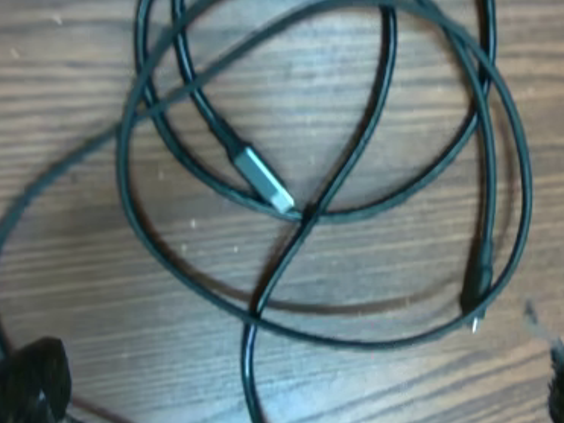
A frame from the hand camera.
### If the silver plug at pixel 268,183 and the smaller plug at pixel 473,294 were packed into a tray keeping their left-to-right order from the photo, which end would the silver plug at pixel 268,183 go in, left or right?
left

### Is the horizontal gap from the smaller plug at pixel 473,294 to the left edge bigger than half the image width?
yes

